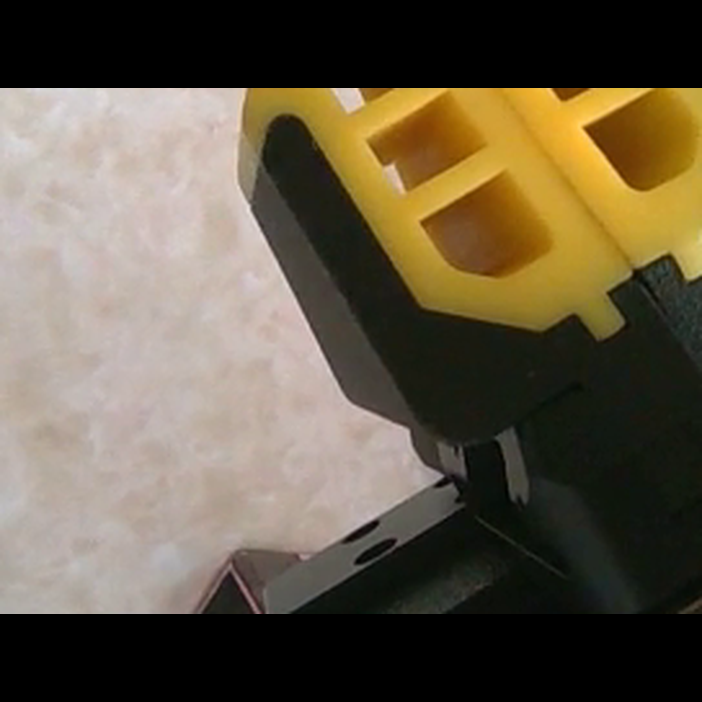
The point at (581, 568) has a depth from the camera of 3.7 in.
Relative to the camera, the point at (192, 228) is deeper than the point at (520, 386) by 12.1 in.
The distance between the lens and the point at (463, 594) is 4.6 in.
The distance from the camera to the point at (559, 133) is 4.0 in.
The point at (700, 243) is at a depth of 3.8 in.
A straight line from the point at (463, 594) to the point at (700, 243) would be 1.9 in long.
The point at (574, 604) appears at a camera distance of 4.0 in.
